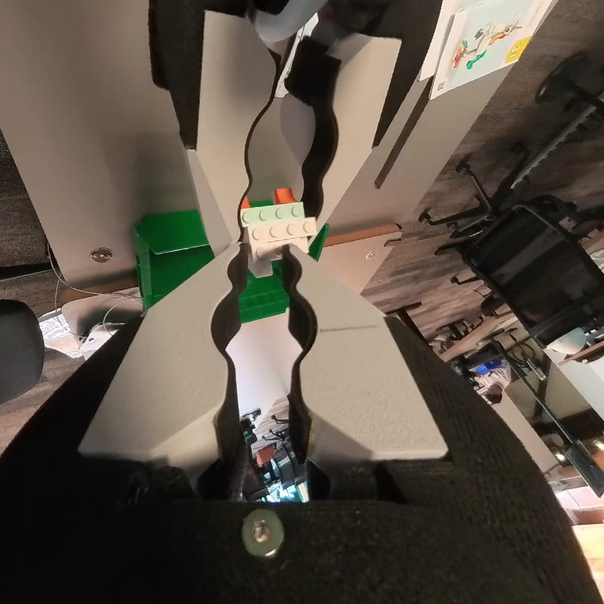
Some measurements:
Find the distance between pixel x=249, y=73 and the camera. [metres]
0.111 m
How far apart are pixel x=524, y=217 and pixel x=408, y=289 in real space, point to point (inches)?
62.6 in
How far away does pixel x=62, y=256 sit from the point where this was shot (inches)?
20.2 in
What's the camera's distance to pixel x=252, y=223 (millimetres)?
158 mm
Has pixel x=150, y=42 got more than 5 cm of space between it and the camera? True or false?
True
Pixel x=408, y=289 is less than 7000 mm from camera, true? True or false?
True
